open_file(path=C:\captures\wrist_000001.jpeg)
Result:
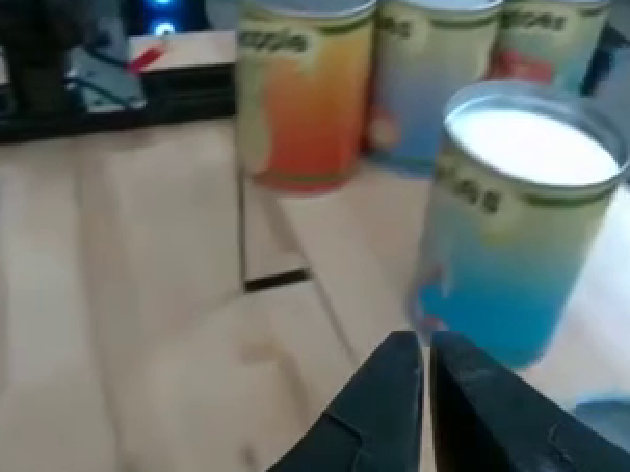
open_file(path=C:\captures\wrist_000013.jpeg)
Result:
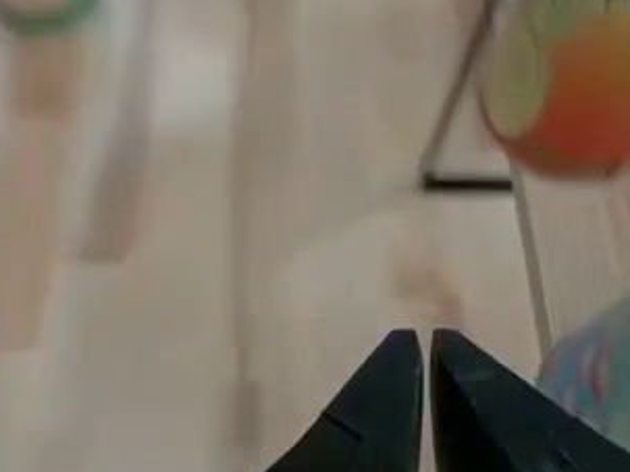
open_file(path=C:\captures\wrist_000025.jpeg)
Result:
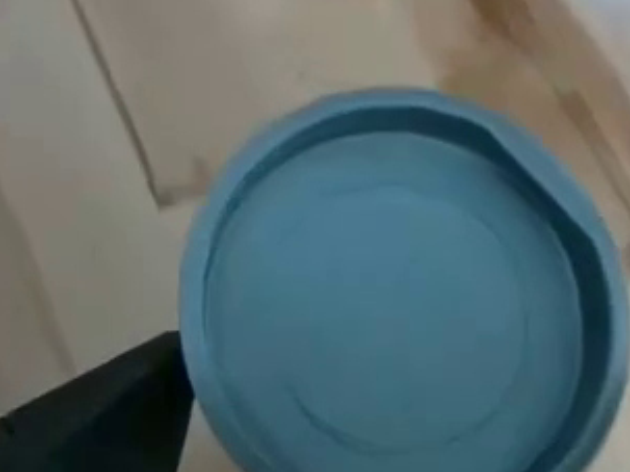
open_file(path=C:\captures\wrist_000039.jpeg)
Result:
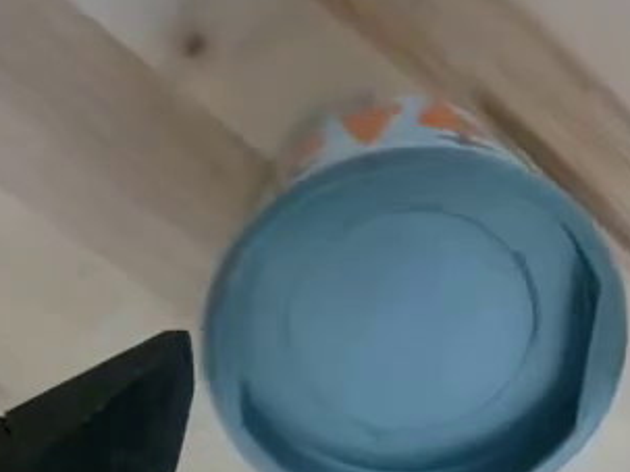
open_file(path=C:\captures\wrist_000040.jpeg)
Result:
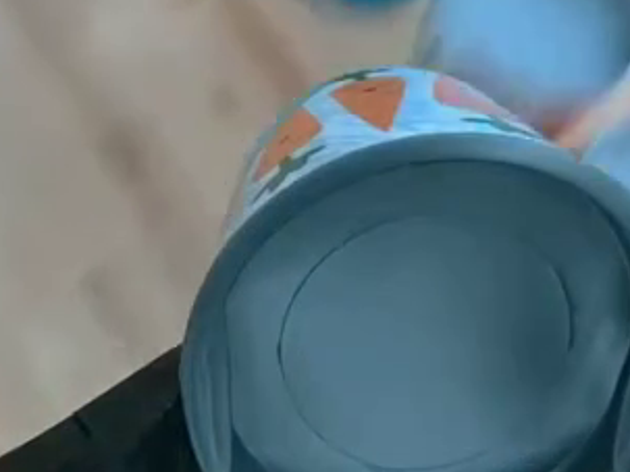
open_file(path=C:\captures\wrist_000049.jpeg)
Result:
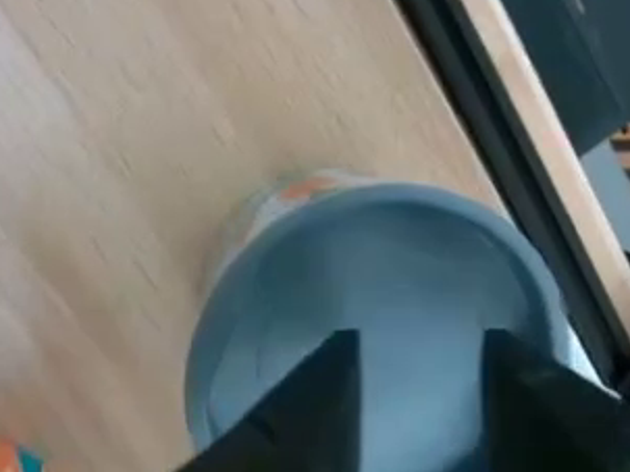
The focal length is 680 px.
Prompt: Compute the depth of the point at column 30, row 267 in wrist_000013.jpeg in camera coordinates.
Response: Its depth is about 0.366 m.

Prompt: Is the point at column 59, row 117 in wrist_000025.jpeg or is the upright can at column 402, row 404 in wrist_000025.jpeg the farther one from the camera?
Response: The point at column 59, row 117 in wrist_000025.jpeg.

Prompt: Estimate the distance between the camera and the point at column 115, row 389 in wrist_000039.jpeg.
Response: Looks like 0.084 m.

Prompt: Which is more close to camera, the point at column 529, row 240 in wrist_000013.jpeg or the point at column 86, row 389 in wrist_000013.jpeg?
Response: The point at column 529, row 240 in wrist_000013.jpeg is nearer the lens.

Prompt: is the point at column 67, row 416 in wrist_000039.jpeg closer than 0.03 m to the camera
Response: No

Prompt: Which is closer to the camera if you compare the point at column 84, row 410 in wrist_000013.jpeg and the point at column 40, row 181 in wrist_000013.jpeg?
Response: It's the point at column 84, row 410 in wrist_000013.jpeg.

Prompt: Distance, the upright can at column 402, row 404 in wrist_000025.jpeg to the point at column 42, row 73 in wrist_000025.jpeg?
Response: 0.149 m

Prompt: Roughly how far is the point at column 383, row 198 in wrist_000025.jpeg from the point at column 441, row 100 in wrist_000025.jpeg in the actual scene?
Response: Just about 0.017 m.

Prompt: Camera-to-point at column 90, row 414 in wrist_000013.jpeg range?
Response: The depth is 0.333 m.

